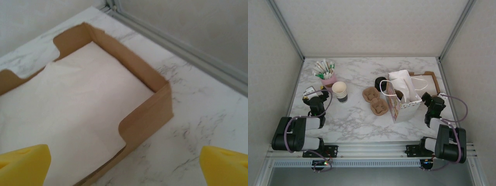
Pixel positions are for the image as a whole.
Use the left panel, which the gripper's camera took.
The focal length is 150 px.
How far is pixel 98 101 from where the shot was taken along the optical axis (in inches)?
7.57

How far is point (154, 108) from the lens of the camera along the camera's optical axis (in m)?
0.139

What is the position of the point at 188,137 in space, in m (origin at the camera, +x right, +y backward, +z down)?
(0.068, -0.158, 0.045)

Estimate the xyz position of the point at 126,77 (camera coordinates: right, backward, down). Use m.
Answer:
(0.004, -0.204, -0.023)

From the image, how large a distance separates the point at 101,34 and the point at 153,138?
6.59 inches

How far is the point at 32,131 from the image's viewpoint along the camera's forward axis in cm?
18.9

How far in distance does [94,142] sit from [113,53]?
0.451 ft

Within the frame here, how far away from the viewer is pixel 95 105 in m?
0.189

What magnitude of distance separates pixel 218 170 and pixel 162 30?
327 millimetres

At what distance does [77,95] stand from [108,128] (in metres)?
0.070

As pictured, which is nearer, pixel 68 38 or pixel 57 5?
pixel 68 38

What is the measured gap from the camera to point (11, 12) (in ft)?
1.241

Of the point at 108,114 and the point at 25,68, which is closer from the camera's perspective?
the point at 108,114

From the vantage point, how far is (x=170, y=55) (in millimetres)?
237

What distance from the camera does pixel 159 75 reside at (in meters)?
0.146

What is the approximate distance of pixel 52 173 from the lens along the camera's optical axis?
0.150 m

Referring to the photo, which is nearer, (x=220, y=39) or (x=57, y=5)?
(x=220, y=39)
